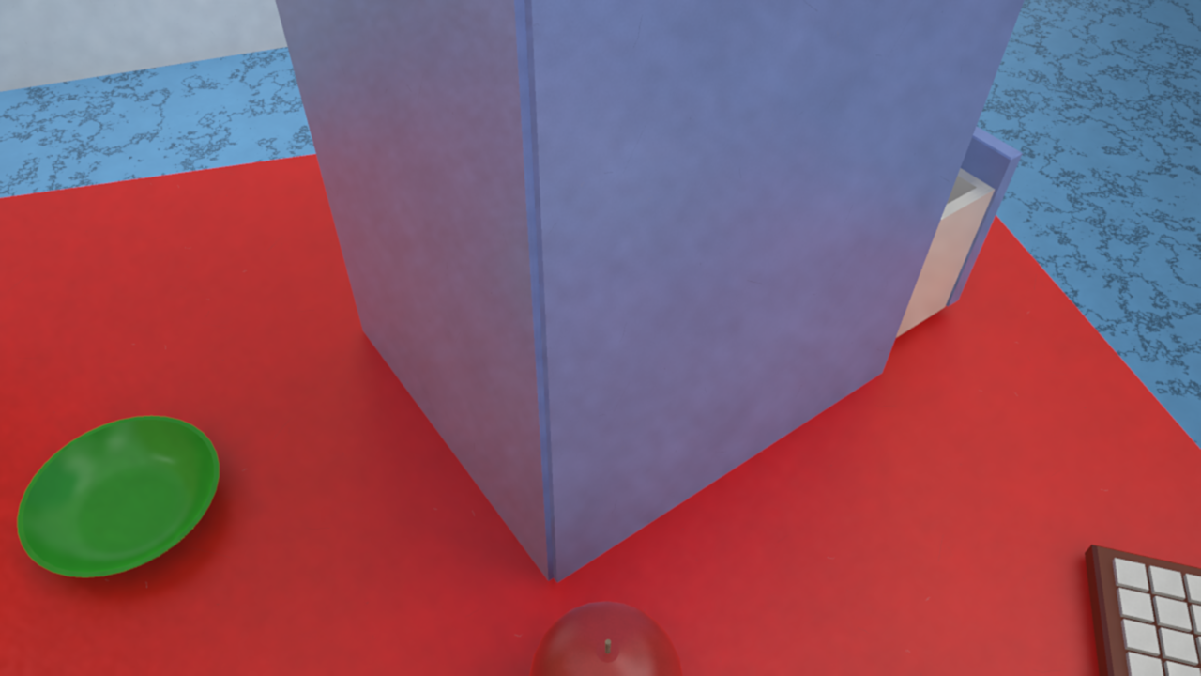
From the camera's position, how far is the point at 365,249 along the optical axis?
1.747ft

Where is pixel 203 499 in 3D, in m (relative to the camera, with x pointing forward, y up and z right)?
(0.533, -0.096, -0.237)

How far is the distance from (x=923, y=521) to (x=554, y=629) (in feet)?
0.811

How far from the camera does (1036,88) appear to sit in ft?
8.481

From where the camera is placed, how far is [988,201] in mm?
585

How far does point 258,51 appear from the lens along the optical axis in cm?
266.0

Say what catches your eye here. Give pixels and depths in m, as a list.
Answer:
- bowl (118, 496): 0.544 m

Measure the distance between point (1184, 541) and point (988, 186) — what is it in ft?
0.807

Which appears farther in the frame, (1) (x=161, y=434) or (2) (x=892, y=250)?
(1) (x=161, y=434)

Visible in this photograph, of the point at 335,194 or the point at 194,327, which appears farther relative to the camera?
the point at 194,327

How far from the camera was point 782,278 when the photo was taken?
45.1 cm

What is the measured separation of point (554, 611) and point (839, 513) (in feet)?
0.603

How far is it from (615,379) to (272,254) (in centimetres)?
39.7

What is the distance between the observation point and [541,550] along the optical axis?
497mm

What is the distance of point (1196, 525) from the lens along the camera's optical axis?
0.546 meters

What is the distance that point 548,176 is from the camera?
0.304m

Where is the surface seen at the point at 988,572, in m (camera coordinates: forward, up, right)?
(0.523, -0.137, 0.227)

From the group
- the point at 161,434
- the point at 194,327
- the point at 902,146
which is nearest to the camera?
the point at 902,146
